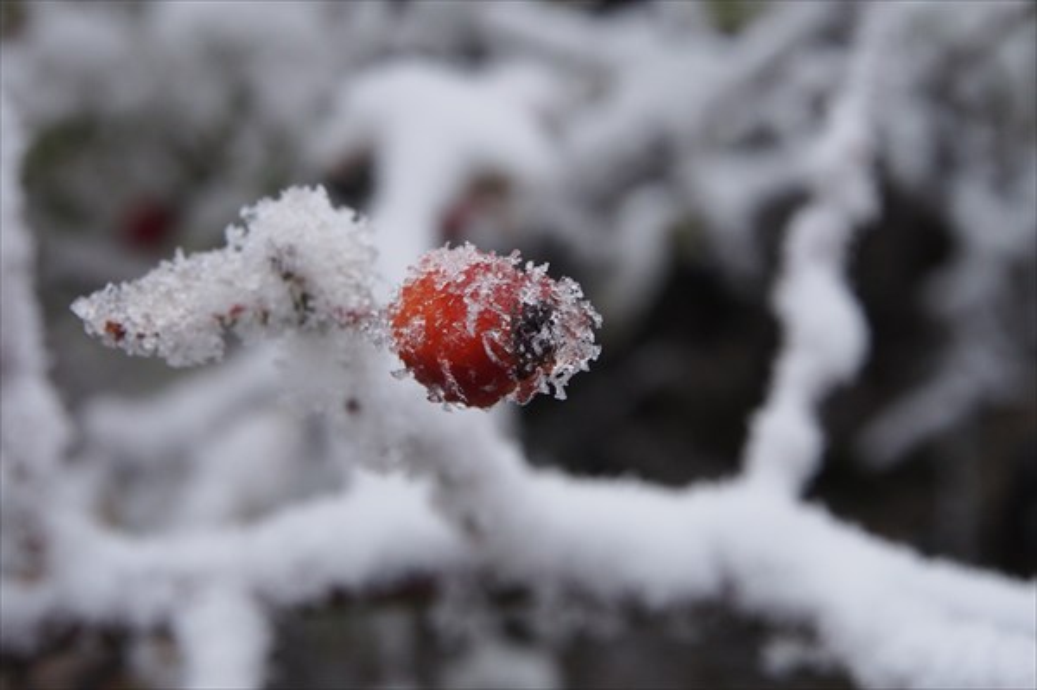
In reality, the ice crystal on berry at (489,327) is eleven millimetres wide.
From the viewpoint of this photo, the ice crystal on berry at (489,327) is one hundred thirty-one millimetres away.
